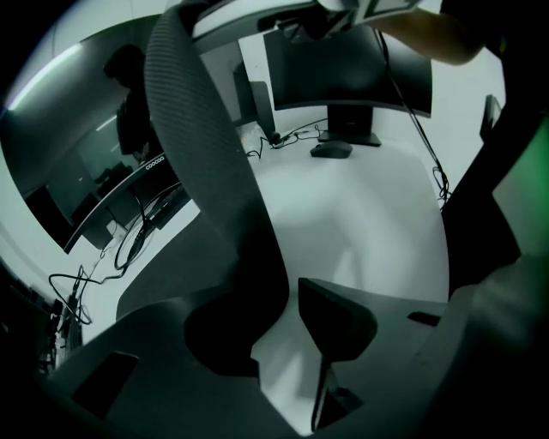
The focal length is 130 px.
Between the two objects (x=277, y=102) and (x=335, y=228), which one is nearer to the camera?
(x=335, y=228)

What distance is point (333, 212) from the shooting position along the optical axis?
0.167 m

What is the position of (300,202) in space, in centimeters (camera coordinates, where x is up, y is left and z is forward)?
(2.5, -3.5, 19.2)

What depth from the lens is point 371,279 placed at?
100 millimetres

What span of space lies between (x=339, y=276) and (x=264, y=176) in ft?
0.780

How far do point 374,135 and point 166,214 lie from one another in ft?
2.250

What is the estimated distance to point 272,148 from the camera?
0.415 m

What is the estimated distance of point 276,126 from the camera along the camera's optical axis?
63.7 cm

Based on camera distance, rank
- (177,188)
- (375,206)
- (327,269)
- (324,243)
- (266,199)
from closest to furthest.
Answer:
(327,269) < (324,243) < (375,206) < (266,199) < (177,188)

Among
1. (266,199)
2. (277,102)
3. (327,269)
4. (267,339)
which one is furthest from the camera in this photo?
(277,102)

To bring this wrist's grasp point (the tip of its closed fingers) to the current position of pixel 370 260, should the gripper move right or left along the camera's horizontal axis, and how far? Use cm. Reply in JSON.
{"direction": "right", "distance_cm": 8.6}

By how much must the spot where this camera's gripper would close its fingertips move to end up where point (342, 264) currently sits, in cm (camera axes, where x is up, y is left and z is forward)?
(0.8, -5.6, 0.7)

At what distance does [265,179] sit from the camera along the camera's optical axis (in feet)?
0.862

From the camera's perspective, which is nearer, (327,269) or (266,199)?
(327,269)

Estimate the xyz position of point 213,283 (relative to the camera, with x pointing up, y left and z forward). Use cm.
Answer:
(-7.1, 7.1, 12.6)

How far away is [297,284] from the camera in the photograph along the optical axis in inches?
4.14

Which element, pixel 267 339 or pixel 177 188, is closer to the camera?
pixel 267 339

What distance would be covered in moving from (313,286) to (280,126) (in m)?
0.790

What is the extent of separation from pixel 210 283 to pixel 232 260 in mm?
36

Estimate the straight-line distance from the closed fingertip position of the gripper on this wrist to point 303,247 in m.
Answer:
0.041

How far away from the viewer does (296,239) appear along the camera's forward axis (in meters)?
0.147

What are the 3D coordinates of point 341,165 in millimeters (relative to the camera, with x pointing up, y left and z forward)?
(116, -140, 254)

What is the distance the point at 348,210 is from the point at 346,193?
4.0cm

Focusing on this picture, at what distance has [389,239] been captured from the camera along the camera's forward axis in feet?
0.400

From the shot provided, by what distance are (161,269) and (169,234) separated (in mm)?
78

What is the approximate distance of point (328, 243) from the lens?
0.445 feet

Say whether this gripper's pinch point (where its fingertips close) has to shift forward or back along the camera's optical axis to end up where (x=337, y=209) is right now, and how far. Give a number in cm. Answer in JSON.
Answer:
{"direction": "forward", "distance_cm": 5.9}
